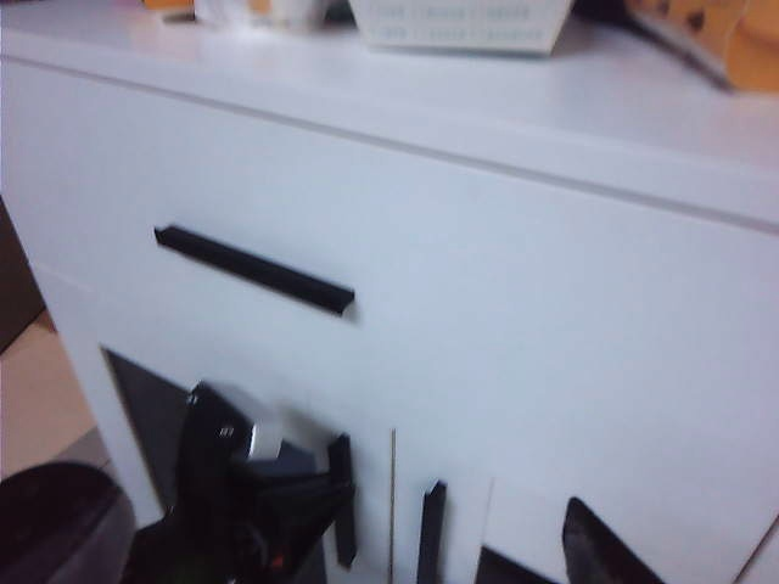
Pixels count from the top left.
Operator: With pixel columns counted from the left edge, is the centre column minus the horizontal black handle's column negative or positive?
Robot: positive
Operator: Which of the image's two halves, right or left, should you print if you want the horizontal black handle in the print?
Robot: left
